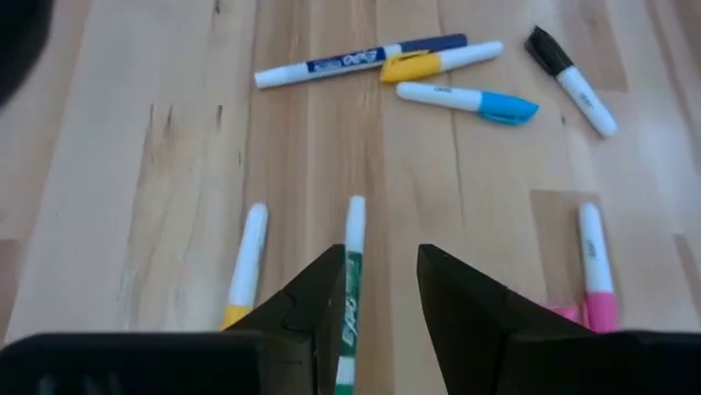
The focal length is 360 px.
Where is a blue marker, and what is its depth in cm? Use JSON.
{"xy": [505, 109], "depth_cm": 21.3}
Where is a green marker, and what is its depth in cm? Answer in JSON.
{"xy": [356, 210], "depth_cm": 18.9}
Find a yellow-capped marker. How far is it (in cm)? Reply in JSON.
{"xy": [414, 65], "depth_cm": 21.7}
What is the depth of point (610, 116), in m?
0.223
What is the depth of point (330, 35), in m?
0.226
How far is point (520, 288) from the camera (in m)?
0.190
